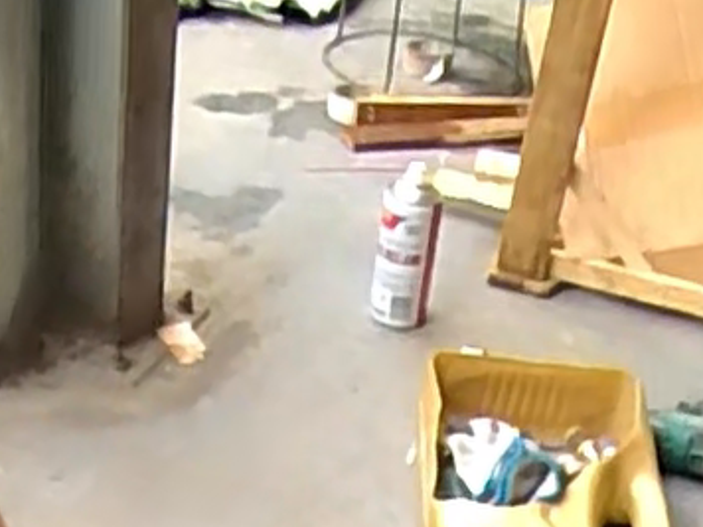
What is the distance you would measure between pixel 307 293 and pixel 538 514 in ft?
1.500

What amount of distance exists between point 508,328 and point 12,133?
61.6 centimetres

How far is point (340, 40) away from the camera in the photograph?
228.2 centimetres

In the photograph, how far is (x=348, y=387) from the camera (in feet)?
4.196

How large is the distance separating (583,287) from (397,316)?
0.250 meters

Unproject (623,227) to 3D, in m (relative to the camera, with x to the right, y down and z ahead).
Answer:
(0.324, -0.042, 1.505)

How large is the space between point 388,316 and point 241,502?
13.13 inches

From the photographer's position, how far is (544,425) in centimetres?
123.2

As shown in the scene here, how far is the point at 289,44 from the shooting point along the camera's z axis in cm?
220.6

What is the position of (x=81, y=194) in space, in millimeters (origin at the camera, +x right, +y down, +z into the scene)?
(-265, -68, 1264)

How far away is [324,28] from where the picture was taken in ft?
7.608

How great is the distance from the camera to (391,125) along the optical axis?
186.2cm

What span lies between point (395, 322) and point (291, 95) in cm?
65.8

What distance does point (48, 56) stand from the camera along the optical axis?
3.945ft

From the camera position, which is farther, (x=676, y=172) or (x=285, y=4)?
(x=285, y=4)

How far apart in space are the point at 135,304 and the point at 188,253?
0.134 m

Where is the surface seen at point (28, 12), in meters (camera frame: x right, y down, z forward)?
(-0.296, -0.230, 1.179)

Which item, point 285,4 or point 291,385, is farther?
point 285,4

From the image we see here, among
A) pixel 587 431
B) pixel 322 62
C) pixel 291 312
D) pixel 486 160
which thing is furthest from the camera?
pixel 322 62

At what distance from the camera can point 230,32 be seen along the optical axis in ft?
7.392

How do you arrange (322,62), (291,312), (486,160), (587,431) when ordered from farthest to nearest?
1. (322,62)
2. (486,160)
3. (291,312)
4. (587,431)

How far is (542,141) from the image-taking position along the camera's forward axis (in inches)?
57.84

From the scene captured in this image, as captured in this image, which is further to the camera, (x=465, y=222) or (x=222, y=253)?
(x=465, y=222)
